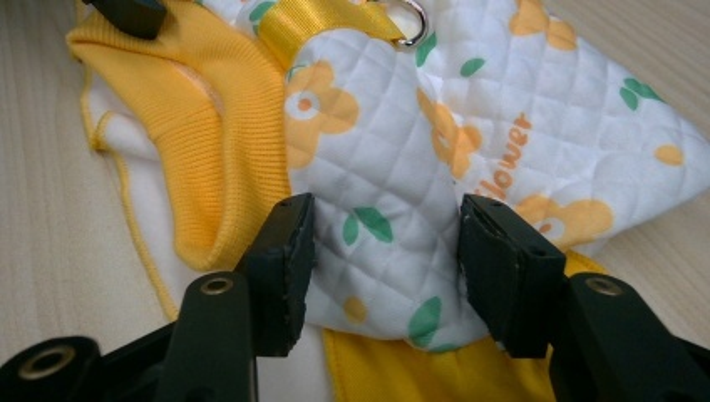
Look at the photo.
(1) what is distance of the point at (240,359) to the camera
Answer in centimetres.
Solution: 5.0 centimetres
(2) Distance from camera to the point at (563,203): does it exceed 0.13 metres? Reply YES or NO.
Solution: NO
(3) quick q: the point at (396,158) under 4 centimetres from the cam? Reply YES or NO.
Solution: NO
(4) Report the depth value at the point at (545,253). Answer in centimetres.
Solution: 6.6 centimetres
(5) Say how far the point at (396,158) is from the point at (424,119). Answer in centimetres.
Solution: 1.4 centimetres
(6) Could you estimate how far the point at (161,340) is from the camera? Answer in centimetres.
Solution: 6.2 centimetres
